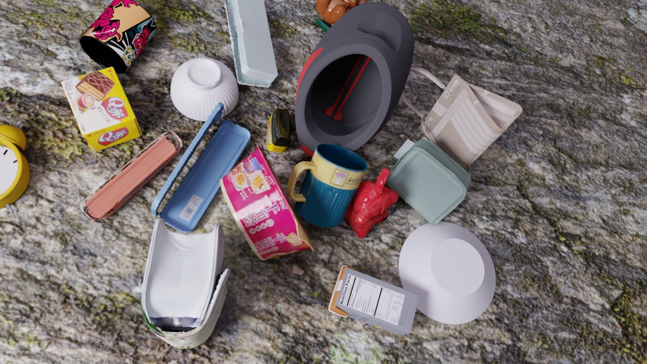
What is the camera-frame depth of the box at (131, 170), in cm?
73.6
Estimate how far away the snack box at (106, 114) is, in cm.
74.8
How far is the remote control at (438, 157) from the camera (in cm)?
83.9
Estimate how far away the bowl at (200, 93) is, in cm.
79.9
